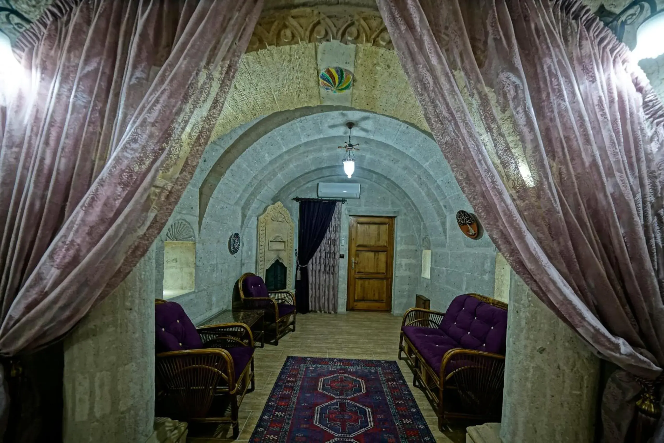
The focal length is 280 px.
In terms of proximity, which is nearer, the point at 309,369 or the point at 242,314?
the point at 309,369

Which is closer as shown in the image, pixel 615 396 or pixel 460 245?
pixel 615 396

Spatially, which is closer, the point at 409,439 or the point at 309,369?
the point at 409,439

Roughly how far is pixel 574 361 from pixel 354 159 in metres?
4.21

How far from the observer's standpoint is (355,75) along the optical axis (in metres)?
2.00

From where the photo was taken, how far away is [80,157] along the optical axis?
126cm

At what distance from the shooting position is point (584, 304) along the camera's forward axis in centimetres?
116

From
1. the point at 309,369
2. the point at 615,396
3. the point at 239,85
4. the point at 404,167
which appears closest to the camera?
the point at 615,396

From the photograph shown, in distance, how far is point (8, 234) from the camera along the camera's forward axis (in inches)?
49.6

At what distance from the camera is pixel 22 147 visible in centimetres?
134

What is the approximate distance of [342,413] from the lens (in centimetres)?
263

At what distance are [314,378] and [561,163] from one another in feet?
10.6

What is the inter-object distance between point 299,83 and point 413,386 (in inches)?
133

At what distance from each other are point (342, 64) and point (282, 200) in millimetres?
4792

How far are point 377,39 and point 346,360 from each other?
3.71 m

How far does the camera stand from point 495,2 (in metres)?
1.36

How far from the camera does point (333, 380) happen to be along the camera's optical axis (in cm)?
325

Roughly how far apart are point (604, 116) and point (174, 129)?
196 cm

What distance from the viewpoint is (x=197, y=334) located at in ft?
9.04

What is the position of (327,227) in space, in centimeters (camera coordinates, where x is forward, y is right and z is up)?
(652, -10, -14)

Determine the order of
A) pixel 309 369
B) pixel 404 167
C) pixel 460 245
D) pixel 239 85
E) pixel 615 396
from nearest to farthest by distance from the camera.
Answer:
pixel 615 396 < pixel 239 85 < pixel 309 369 < pixel 460 245 < pixel 404 167

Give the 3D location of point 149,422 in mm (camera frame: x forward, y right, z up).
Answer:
(1498, -990, -1091)

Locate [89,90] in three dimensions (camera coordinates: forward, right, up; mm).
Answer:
(1349, -1184, 642)
